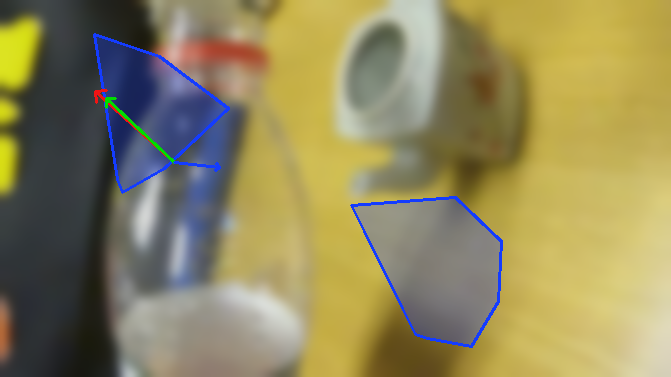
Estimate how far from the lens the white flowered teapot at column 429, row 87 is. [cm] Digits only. 14.8
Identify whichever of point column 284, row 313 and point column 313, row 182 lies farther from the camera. point column 313, row 182
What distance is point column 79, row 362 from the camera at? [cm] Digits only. 53.8
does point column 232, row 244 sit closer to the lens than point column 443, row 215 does Yes.
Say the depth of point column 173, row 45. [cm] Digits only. 8.8
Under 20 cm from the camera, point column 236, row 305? Yes.
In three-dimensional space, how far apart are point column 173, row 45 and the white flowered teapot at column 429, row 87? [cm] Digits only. 9.8
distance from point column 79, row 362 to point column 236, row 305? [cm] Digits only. 71.2
